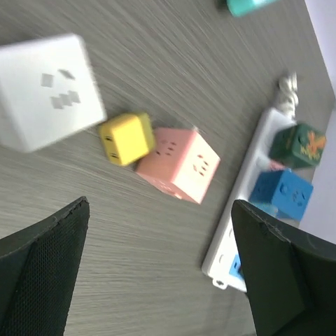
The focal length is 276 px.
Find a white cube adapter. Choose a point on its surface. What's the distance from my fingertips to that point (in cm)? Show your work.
Where the fingertips would meet: pixel (162, 203), depth ≈ 14.9 cm
White cube adapter: pixel (32, 92), depth ≈ 15.8 cm
Ahead = object depth - fingertip depth = 15.8 - 14.9 = 0.9 cm
Right of the fingertips ≈ -7.5 cm
Down from the fingertips ≈ -6.3 cm
Straight-line distance = √(ahead² + right² + down²) = √(0.9² + (-7.5)² + (-6.3)²) = 9.8 cm
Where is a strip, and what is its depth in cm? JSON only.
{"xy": [240, 186], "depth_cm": 44.0}
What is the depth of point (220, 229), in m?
0.433
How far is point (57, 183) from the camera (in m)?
0.240
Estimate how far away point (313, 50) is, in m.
0.629
